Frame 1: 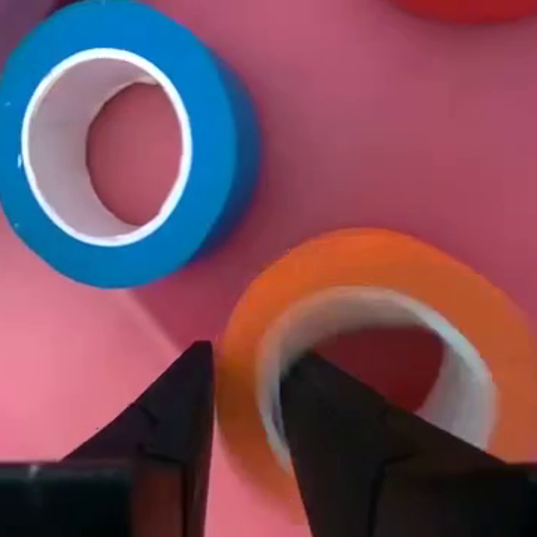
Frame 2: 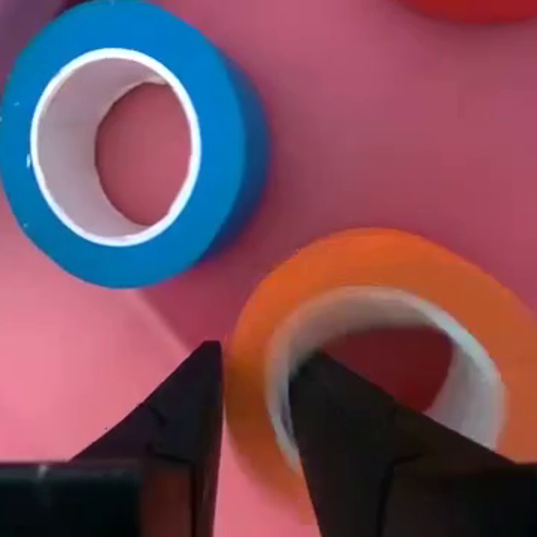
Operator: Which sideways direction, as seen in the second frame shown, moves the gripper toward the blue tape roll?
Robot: left
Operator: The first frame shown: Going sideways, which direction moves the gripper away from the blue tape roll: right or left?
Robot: right
